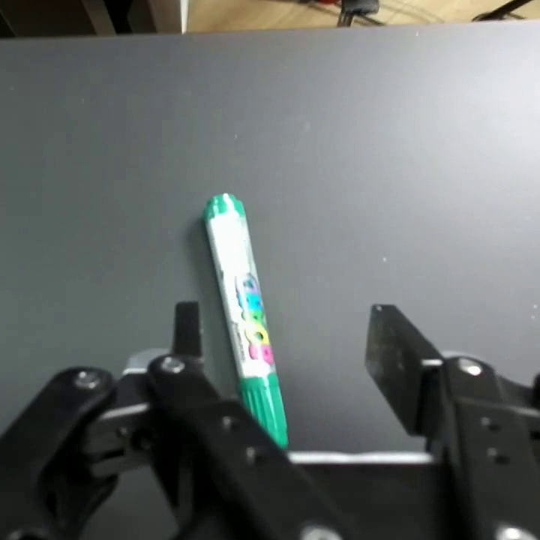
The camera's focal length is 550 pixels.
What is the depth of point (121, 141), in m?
0.291
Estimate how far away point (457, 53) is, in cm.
28.1
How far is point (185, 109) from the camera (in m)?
0.291
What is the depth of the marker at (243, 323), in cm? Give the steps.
Actual size ≈ 1.8 cm
Edge pixels: (227, 326), (266, 319)
Size in pixels = √((266 − 227)² + (326 − 319)²) = 40 px
Distance = focal length × actual size / size in pixels = 550 × 1.8 / 40 = 24.8 cm
